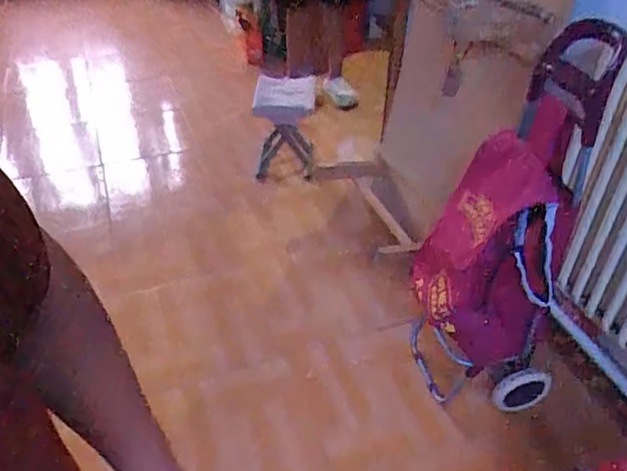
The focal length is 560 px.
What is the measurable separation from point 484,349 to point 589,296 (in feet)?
0.843

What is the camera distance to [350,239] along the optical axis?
164.9 cm

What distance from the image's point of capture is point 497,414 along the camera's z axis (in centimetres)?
131.9

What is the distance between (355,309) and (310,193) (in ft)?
1.373

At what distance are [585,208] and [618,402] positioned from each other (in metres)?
0.444

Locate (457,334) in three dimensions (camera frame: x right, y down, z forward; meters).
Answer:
(0.328, 0.226, 1.287)

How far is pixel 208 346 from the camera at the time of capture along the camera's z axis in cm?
159.5

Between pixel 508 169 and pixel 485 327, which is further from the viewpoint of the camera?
pixel 485 327

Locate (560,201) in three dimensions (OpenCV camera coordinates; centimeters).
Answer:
(49.2, -6.8, 112.2)

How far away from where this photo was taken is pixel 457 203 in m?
1.131

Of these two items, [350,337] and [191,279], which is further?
[191,279]

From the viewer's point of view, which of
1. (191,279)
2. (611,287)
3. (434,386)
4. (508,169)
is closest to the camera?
(508,169)

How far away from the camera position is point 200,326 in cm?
163.5

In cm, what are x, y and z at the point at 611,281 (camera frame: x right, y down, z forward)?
(63.8, 9.9, 120.8)

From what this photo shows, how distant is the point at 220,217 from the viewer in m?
1.796

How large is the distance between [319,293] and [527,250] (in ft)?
2.259

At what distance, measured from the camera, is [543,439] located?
1280 mm

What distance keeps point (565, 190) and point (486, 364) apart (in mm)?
440

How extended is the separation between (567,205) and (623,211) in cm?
12.7

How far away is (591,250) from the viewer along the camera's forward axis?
1.210 metres

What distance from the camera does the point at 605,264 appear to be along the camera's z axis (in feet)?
3.999

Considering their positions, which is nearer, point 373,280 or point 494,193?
point 494,193

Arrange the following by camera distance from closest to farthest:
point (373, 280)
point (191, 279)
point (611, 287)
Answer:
point (611, 287), point (373, 280), point (191, 279)
